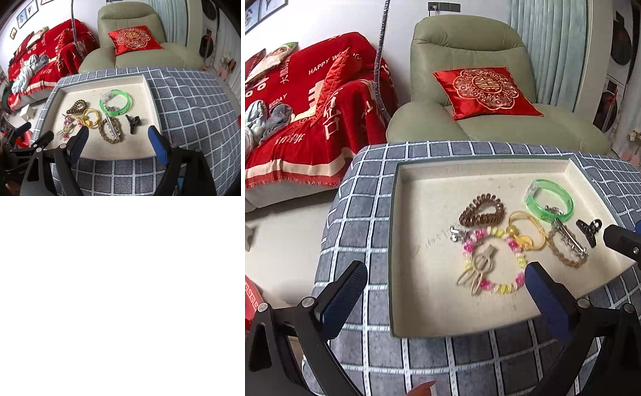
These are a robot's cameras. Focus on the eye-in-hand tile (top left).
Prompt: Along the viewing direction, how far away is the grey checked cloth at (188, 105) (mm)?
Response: 194 mm

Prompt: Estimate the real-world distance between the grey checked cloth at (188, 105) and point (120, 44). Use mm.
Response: 695 mm

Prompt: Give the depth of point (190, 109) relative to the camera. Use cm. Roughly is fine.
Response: 19 cm

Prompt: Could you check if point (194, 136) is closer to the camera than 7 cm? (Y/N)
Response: N

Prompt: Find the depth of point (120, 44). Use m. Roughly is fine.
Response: 0.66 m

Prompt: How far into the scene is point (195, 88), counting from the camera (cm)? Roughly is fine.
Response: 23 cm

